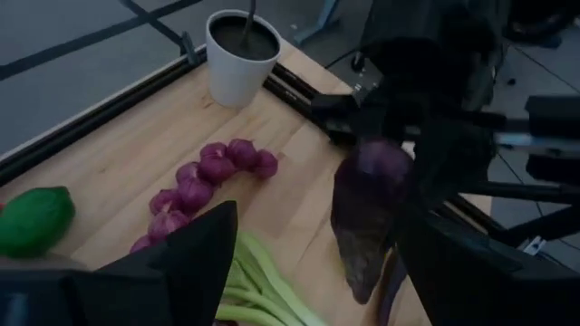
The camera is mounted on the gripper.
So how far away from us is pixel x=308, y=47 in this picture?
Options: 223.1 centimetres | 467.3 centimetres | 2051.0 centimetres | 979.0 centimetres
223.1 centimetres
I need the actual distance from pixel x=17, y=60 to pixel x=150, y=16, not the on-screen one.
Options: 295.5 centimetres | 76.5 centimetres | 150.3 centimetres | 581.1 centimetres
76.5 centimetres
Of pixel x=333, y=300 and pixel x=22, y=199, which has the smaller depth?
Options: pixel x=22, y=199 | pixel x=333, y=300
pixel x=22, y=199
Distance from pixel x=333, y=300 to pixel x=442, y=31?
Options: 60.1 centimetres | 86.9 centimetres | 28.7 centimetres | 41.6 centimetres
41.6 centimetres
